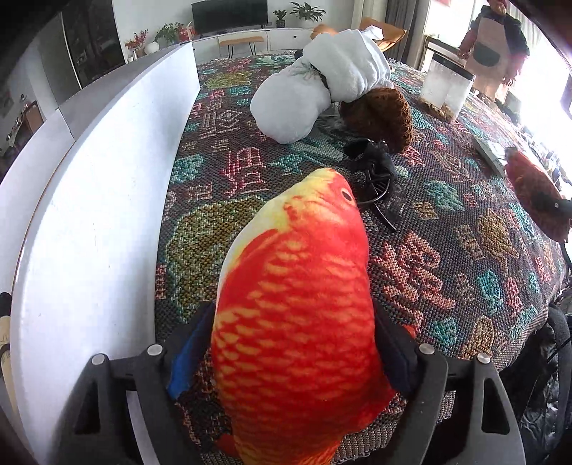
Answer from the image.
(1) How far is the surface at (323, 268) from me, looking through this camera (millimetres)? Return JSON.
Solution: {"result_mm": 83}
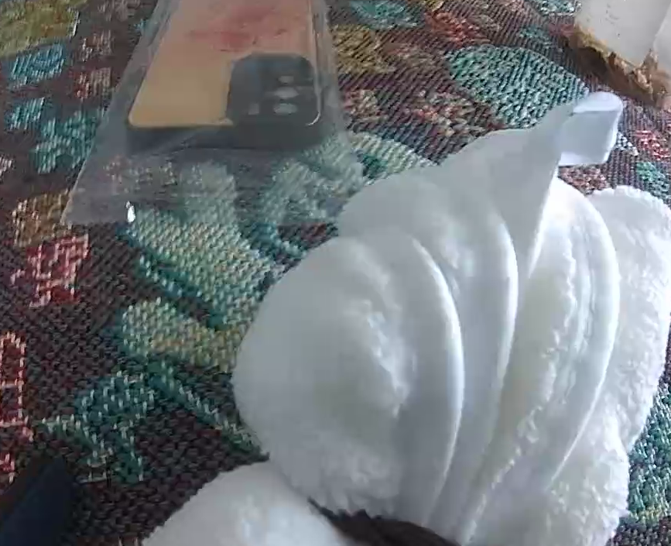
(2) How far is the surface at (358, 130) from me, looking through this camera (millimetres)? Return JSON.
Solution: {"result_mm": 179}
